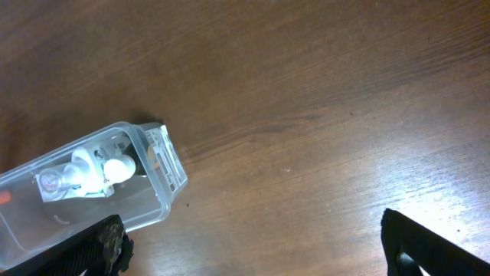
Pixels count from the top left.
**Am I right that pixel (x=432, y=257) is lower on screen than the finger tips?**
Yes.

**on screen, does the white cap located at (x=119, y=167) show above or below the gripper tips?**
The white cap located at (x=119, y=167) appears above the gripper tips in the camera image.

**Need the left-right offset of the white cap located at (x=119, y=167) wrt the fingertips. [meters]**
Roughly 0.143 meters left.

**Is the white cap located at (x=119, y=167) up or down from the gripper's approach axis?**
Go down.

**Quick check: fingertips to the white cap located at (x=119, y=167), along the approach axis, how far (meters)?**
About 0.173 meters.

